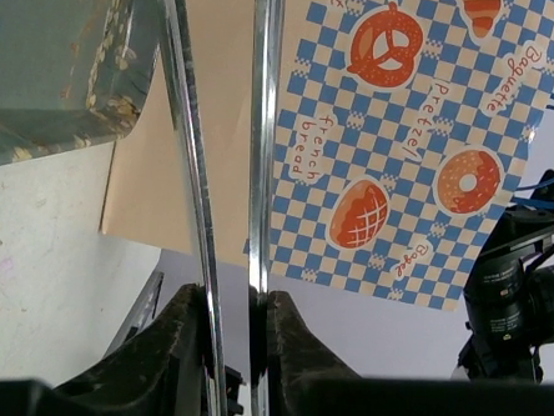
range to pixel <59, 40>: 19cm.
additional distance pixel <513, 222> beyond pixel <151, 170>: 11cm.
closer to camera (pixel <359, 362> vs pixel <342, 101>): Pixel <342, 101>.
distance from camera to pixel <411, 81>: 34cm.
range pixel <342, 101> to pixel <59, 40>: 20cm.
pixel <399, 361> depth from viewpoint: 94cm.
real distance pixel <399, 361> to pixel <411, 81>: 72cm.
